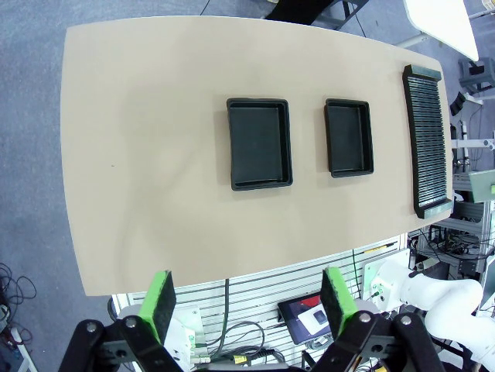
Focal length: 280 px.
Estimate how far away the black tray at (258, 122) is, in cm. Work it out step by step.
Physical size ≈ 19.0 cm
Edge pixels: (257, 99), (262, 187)
Size in pixels = √((262 - 257)² + (187 - 99)²) = 88 px
Depth = focal length × physical size / size in pixels = 280 × 19.0 / 88 = 60.5 cm
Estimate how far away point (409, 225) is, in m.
0.788
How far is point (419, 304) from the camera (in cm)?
72.7
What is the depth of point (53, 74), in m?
1.135
